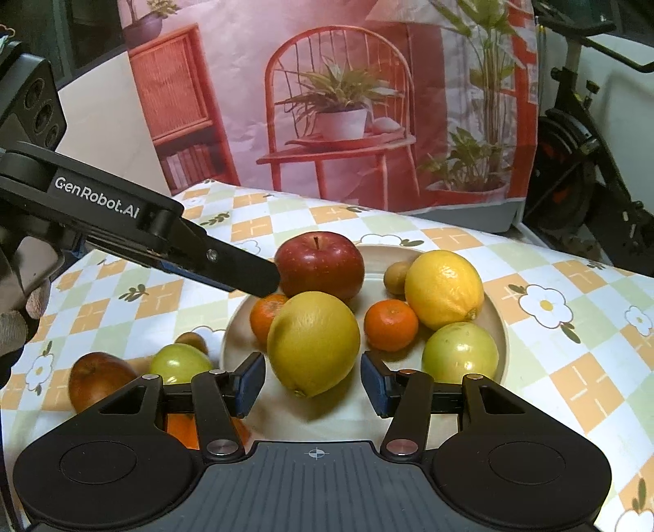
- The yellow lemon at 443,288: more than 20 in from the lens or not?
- no
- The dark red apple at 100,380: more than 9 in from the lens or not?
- no
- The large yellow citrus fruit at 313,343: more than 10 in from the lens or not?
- no
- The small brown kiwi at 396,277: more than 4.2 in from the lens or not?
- yes
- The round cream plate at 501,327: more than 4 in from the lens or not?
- yes
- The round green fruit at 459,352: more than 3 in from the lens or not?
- yes
